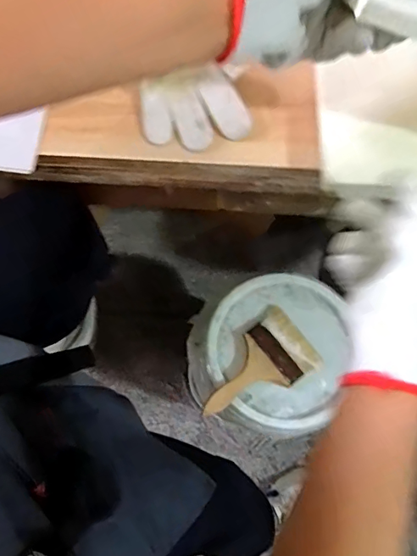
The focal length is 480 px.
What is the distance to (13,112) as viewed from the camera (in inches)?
11.53

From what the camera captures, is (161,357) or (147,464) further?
(161,357)

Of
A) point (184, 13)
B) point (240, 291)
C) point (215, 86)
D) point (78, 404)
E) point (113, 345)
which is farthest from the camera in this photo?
point (113, 345)

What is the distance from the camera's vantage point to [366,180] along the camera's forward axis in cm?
42.3

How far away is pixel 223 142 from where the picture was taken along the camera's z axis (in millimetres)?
453

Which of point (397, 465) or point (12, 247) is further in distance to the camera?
point (12, 247)

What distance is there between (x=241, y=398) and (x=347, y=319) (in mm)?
424

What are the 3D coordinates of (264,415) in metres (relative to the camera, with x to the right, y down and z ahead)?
(0.080, 0.213, 0.743)

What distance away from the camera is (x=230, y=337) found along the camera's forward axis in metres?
0.773

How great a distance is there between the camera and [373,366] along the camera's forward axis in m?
0.325

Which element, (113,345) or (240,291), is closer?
(240,291)

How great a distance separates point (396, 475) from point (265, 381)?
0.456 metres

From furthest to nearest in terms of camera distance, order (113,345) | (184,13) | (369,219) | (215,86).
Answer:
1. (113,345)
2. (215,86)
3. (369,219)
4. (184,13)

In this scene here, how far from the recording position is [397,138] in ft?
1.441

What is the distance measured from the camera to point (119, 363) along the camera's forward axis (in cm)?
118.0

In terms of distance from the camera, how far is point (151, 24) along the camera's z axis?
0.948ft

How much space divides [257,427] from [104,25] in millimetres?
619

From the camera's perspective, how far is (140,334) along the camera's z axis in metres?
1.215

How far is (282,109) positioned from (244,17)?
17.9 centimetres

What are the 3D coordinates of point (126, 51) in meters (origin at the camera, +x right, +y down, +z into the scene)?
(-0.052, -0.138, 0.294)

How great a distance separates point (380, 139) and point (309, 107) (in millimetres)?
78

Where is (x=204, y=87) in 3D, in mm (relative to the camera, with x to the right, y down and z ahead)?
(-7, -176, 455)

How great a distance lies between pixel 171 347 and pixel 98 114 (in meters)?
0.830
